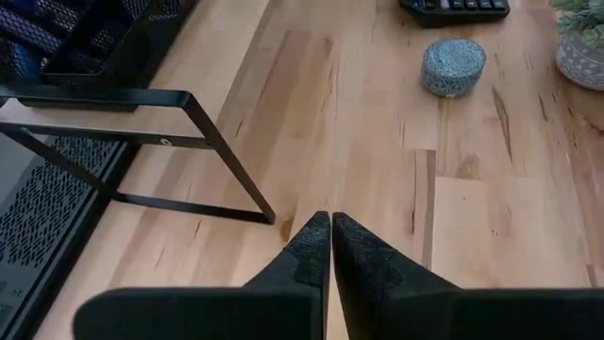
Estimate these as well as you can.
From this vantage point, how far off is the surface at <245, 85>, in cm?
41.8 cm
How far is the surface at <452, 21> beyond the surface at <411, 204> as seen from the camera, in cm?
10.1 cm
Would the surface at <409, 58> be farther from the viewpoint than the surface at <29, 205>? Write 1 for yes and 0 for no.
0
For the log: distance between the surface at <452, 21> and the surface at <245, 85>, in cm?
28.5 cm
What depth would a depth sensor at the camera report for the surface at <449, 18>, in cm?
39.1 cm
Could you estimate how far the surface at <193, 175> is from the camera, in cm?
35.9 cm
